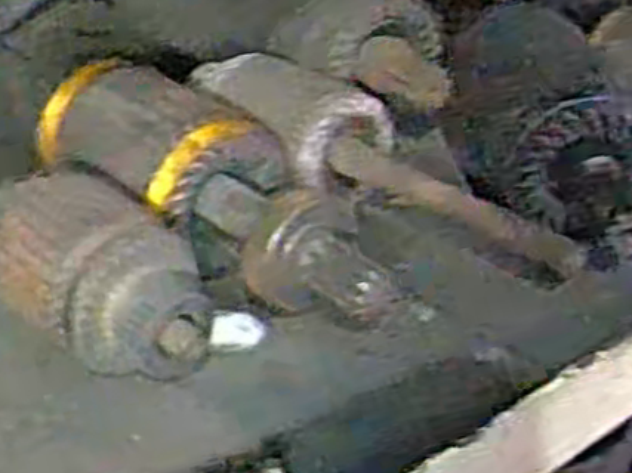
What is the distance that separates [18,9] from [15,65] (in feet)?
0.101

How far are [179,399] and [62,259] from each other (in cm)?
6.0

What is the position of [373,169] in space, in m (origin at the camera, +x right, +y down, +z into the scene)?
(0.022, -0.026, 0.431)

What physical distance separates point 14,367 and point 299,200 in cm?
11.2

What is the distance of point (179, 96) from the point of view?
40.9 centimetres

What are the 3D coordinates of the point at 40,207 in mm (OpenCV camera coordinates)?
(-91, -10, 356)

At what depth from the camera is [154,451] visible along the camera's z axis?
0.335 m

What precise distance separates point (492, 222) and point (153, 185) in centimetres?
12.0

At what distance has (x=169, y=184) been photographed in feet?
1.237

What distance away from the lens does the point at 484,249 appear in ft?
1.308

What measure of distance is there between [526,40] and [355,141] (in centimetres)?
10.1

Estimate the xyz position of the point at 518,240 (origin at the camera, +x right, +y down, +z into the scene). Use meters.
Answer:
(0.070, 0.001, 0.386)

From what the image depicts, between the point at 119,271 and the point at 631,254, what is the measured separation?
0.162m

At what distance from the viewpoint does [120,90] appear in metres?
0.404

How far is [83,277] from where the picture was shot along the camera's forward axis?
1.103ft

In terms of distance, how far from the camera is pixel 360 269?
0.351 meters

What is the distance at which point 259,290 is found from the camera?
0.364m

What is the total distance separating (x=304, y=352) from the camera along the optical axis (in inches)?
14.77
